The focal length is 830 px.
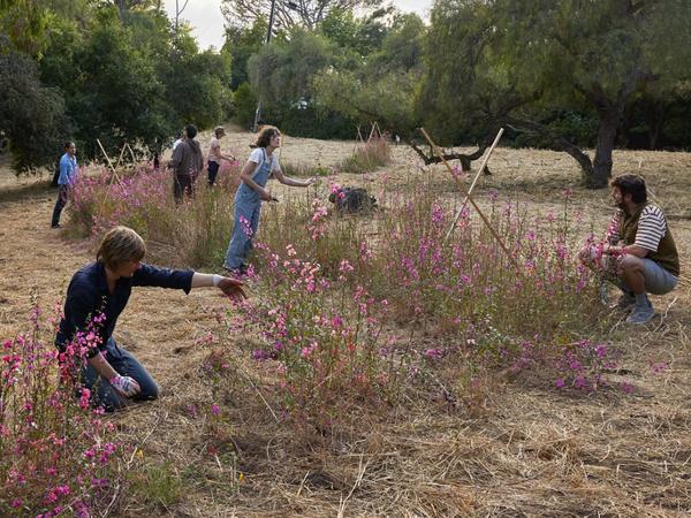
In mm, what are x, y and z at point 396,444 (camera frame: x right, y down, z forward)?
(243, 884, 3966)

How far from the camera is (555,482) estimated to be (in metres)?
3.63

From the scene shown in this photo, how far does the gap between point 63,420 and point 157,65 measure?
19273 millimetres

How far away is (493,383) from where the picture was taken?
15.3 feet

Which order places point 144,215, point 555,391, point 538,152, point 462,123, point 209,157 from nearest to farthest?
1. point 555,391
2. point 144,215
3. point 209,157
4. point 462,123
5. point 538,152

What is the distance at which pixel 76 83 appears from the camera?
64.8ft

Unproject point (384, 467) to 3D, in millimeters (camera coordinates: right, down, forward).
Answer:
(174, 946, 3771)

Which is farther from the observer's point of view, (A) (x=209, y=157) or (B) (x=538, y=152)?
(B) (x=538, y=152)

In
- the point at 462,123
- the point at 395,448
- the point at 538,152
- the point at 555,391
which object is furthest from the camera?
the point at 538,152

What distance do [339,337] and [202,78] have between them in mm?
18717

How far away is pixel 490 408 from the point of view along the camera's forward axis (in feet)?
14.4

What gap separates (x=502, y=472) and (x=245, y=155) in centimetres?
1989

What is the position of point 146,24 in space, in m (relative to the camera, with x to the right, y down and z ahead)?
(-7.66, -9.04, 31.79)

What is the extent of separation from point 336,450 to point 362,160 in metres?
15.5

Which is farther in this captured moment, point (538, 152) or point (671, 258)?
point (538, 152)

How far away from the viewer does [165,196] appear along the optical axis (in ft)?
32.4

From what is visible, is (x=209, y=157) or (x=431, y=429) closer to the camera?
(x=431, y=429)

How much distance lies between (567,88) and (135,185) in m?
8.00

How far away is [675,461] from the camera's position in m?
3.87

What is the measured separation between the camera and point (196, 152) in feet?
35.8

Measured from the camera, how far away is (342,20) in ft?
169

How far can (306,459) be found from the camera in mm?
3828

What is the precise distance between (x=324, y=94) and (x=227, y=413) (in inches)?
743
